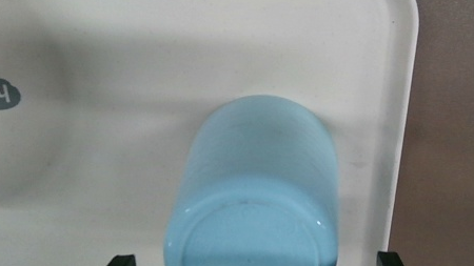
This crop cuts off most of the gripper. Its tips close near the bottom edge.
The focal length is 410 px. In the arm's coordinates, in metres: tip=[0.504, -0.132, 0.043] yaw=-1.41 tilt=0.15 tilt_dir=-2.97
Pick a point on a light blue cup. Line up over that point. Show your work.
Light blue cup: pixel (252, 239)
Going straight down, the gripper lands at: (258, 261)
Error right in the picture ≈ 0.002 m
Error up in the picture ≈ 0.032 m
Picture right, in the arm's axes = (cos(yaw), sin(yaw)) = (cos(-1.41), sin(-1.41)) = (0.160, -0.987)
Picture up, in the arm's axes = (-sin(yaw), cos(yaw)) = (0.987, 0.160)
Move = error right * picture right + error up * picture up = 0.002 * (0.160, -0.987) + 0.032 * (0.987, 0.160) = (0.032, 0.003) m
Goal = tip + move = (0.504, -0.132) + (0.032, 0.003) = (0.536, -0.129) m
Distance to move = sqrt(0.032^2 + 0.003^2) = 0.032 m
Lined up before moving (within 0.02 m)? 0.032 >= 0.02, so no
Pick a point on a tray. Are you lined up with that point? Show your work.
Tray: pixel (116, 35)
Going straight down, the gripper lands at: (258, 261)
Error right in the picture ≈ -0.067 m
Error up in the picture ≈ 0.089 m
Picture right, in the arm's axes = (cos(yaw), sin(yaw)) = (cos(-1.41), sin(-1.41)) = (0.160, -0.987)
Picture up, in the arm's axes = (-sin(yaw), cos(yaw)) = (0.987, 0.160)
Move = error right * picture right + error up * picture up = -0.067 * (0.160, -0.987) + 0.089 * (0.987, 0.160) = (0.077, 0.080) m
Goal = tip + move = (0.504, -0.132) + (0.077, 0.080) = (0.581, -0.052) m
Distance to move = sqrt(0.077^2 + 0.080^2) = 0.111 m
Lined up (within 0.02 m)? 0.111 >= 0.02, so no
